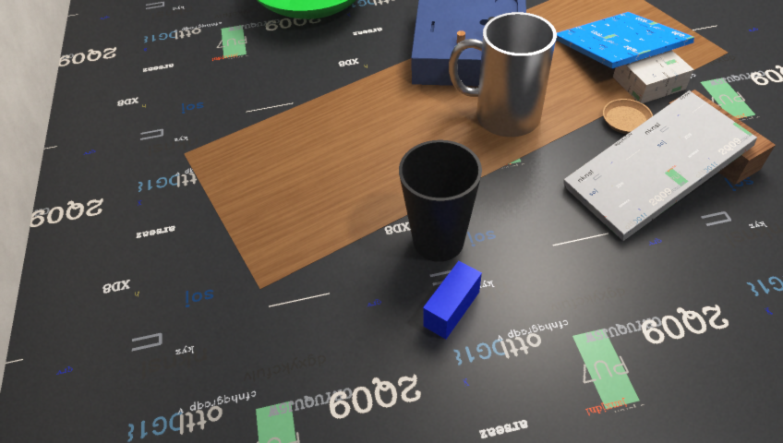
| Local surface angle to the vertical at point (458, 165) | 6° |
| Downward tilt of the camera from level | 52° |
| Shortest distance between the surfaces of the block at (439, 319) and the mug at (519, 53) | 0.208 metres |
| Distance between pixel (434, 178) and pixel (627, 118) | 0.279 metres |
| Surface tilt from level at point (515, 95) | 90° |
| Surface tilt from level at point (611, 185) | 14° |
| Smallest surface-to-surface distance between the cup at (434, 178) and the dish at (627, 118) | 0.227 metres |
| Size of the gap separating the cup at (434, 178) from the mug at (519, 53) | 0.132 metres |
